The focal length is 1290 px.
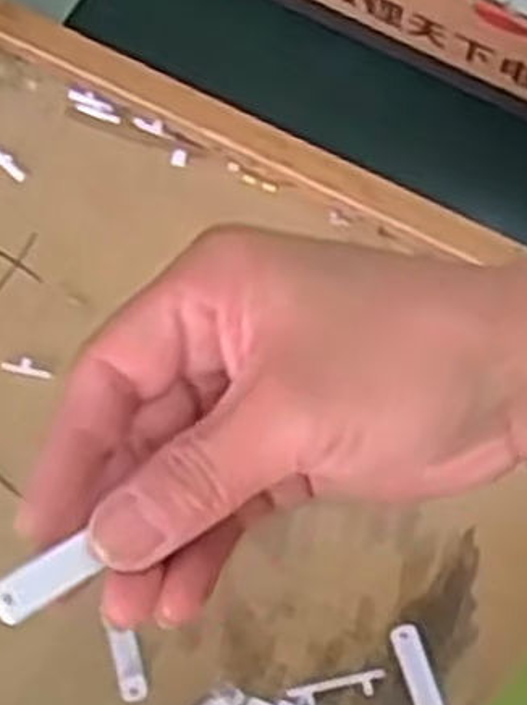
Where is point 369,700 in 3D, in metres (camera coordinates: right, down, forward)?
(0.040, 0.131, 0.487)

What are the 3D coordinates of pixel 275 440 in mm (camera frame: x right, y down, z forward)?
(3, 20, 290)

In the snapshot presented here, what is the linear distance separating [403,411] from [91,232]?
30.1 cm

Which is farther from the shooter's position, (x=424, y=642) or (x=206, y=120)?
(x=206, y=120)

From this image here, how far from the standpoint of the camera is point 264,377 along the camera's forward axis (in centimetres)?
29.0

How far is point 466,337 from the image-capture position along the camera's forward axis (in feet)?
0.945

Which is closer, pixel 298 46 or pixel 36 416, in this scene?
pixel 36 416

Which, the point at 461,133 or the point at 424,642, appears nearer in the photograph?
the point at 424,642

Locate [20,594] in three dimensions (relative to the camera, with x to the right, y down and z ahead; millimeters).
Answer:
(-54, 53, 285)

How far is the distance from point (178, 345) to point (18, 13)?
1.058 feet

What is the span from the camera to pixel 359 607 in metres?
0.503

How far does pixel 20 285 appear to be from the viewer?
1.804ft

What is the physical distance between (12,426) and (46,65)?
169 millimetres

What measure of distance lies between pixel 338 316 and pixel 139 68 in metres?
0.310

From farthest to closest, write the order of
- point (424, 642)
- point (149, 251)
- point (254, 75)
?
point (254, 75) → point (149, 251) → point (424, 642)

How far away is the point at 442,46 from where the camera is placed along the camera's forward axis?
0.554 meters

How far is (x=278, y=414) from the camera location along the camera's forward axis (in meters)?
0.289

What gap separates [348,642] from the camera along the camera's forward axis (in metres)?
0.499

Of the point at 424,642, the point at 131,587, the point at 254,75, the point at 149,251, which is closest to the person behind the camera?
the point at 131,587

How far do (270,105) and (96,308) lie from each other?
14.7cm

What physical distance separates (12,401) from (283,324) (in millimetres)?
265

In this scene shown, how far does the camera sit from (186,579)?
30.5cm

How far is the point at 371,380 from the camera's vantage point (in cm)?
28.6
